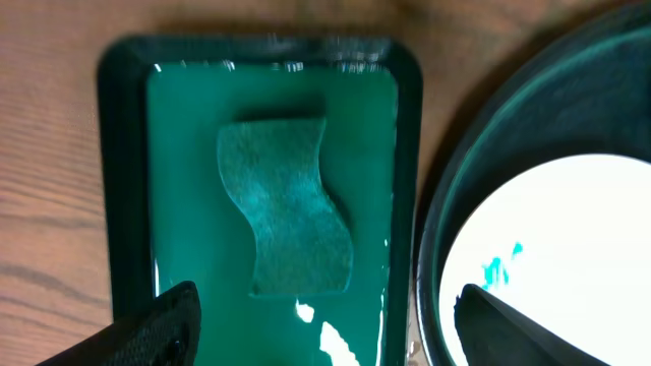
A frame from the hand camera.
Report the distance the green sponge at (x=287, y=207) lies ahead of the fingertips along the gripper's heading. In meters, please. 0.114
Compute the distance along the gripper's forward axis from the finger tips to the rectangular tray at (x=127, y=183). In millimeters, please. 127
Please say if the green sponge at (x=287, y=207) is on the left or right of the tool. left
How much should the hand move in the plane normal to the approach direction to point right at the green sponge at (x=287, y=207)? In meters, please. 0.025 to the left, 0.035 down
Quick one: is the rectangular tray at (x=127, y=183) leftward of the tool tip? yes
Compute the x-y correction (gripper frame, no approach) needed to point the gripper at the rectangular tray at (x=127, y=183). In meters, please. 0.134 to the left, 0.024 down
